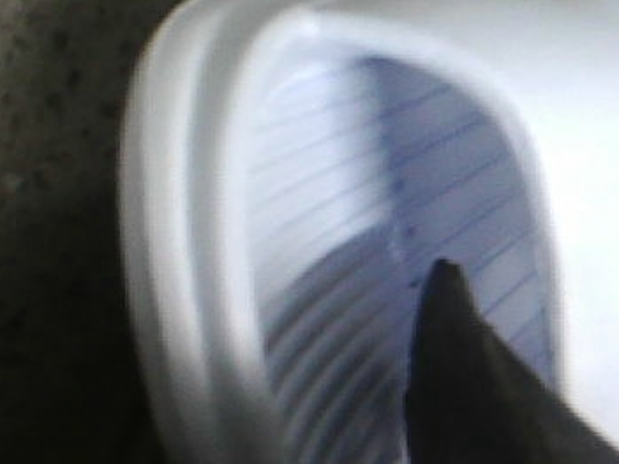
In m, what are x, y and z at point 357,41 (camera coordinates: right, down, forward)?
(0.007, -0.027, 0.119)

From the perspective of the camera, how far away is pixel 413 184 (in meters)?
0.138

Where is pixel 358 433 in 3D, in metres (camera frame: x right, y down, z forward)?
(0.007, 0.028, 0.125)

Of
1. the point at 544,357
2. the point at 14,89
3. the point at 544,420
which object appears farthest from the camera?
the point at 544,357

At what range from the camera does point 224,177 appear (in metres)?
0.103

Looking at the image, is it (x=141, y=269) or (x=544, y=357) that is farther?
(x=544, y=357)

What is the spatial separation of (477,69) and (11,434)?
77 millimetres

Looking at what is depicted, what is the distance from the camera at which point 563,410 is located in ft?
0.297

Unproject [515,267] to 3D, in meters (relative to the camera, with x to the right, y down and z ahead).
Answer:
(0.034, 0.006, 0.143)

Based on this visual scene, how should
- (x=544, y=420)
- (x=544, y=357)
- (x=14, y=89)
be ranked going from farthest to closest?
(x=544, y=357) > (x=14, y=89) > (x=544, y=420)

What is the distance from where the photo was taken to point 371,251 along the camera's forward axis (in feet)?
0.433

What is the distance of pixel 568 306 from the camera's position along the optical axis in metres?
0.131

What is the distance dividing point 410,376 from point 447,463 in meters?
0.016

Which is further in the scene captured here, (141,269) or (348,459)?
(348,459)

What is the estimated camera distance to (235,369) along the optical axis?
0.099m

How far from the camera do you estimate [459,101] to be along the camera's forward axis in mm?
136

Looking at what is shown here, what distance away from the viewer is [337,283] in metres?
0.126

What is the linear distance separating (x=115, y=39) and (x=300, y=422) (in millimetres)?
59

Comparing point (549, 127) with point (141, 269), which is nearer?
point (141, 269)

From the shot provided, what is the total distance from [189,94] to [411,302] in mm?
53

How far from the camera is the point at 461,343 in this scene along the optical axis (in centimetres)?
10.3
